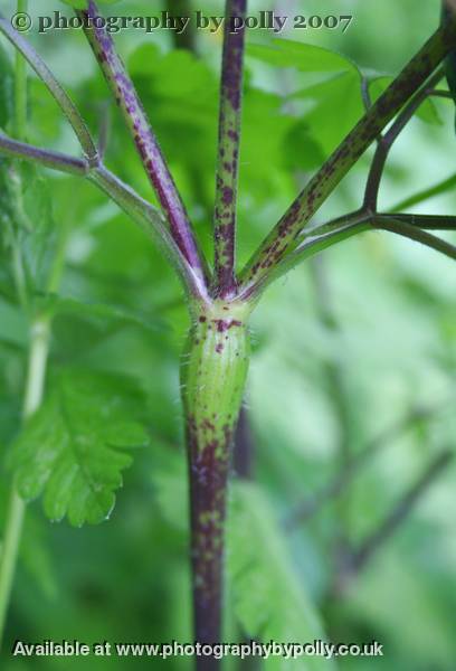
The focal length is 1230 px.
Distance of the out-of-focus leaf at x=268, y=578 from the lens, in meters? 0.185 meters.
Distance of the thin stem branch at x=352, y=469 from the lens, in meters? 0.275 meters.
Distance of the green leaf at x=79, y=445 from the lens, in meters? 0.167 meters.
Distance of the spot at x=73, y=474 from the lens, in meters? 0.162 meters.
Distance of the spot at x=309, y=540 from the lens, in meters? 0.329 meters.
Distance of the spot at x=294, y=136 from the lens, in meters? 0.182 meters.
